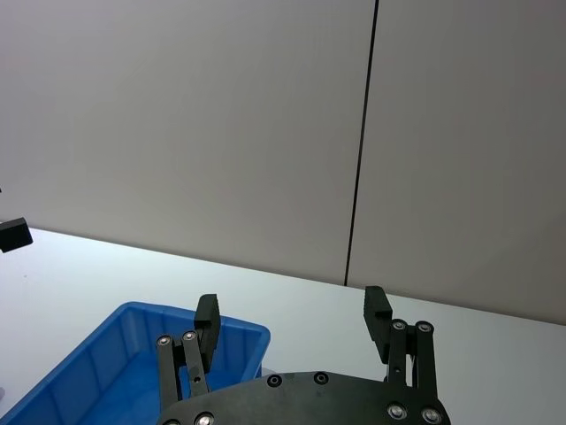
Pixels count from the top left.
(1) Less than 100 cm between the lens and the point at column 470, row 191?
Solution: Yep.
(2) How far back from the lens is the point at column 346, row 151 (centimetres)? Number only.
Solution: 50.2
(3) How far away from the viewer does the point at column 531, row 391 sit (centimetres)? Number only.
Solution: 39.6
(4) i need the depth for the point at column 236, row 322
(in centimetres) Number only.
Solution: 37.8
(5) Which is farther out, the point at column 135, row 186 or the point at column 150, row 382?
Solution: point at column 135, row 186
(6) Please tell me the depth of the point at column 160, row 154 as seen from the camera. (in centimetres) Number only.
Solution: 59.8
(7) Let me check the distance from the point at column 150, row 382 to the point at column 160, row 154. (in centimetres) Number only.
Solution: 36.5
